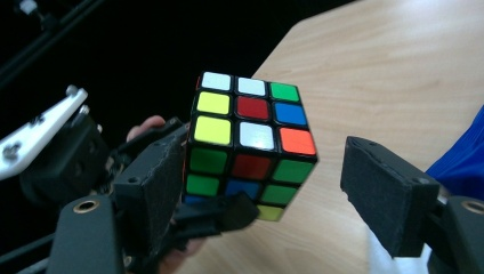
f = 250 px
the depth at the puzzle cube? 4.5 inches
How far is the blue pack from me, looking through this camera? 6.4 inches
Tell me the width of the puzzle cube in the real world. 2.4 inches
